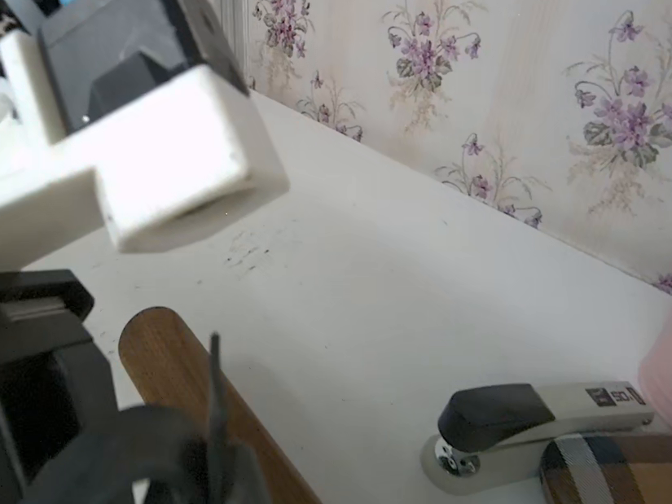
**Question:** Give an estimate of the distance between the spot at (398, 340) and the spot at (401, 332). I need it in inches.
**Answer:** 0.4 in.

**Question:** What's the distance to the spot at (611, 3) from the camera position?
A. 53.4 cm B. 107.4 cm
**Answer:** A

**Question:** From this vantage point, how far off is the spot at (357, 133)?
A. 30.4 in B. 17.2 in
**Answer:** A

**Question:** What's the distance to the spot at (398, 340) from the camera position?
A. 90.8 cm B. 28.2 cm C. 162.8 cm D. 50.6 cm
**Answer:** D

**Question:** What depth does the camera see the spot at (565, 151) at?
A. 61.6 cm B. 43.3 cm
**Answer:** A

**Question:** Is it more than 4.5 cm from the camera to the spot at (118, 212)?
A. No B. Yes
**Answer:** B

